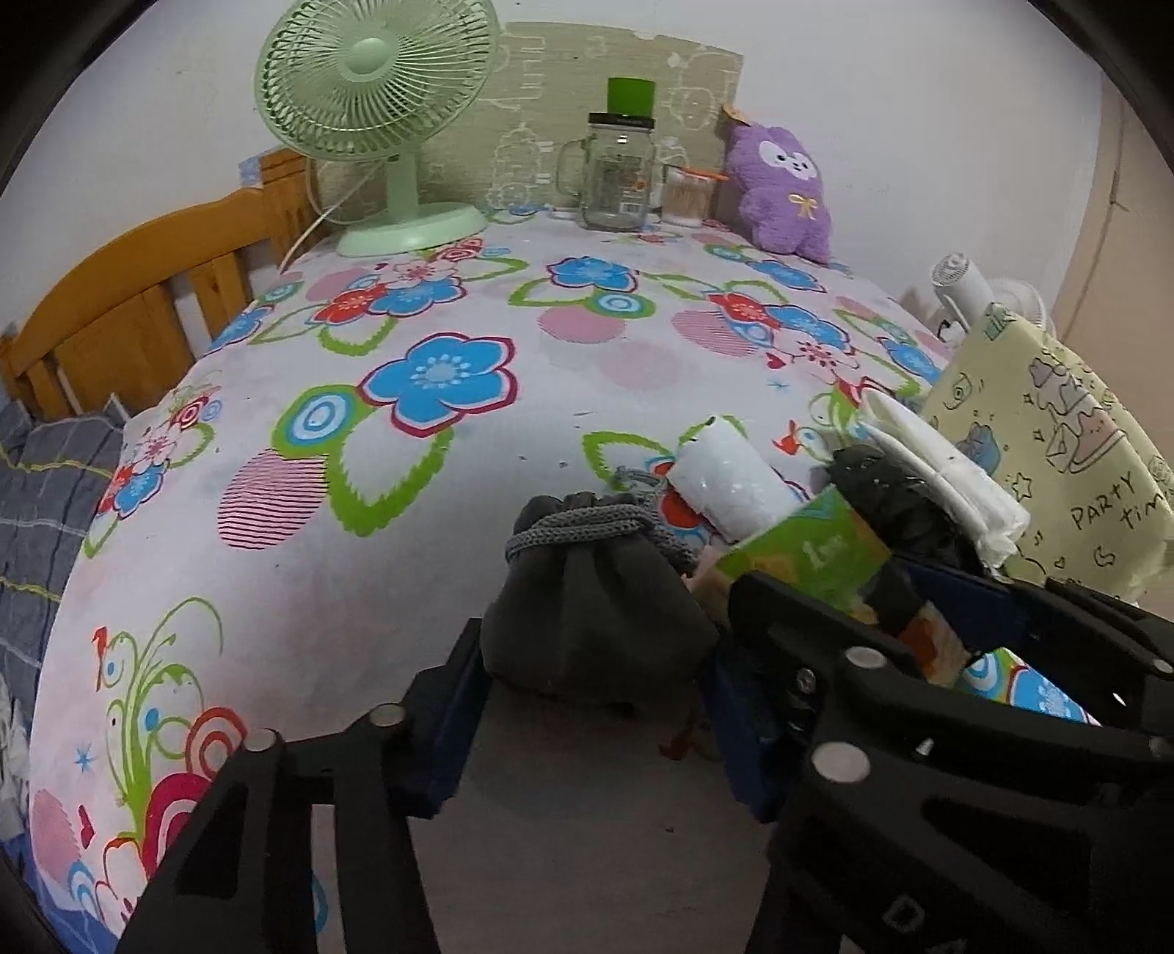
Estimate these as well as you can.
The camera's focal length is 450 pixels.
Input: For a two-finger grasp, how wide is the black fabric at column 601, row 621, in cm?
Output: Probably around 5.1cm.
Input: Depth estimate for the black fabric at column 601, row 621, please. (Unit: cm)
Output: It's 9.8cm away.
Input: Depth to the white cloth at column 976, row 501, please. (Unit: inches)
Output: I'd estimate 4.9in.
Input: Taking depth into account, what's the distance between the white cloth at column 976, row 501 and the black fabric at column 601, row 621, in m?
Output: ~0.147m
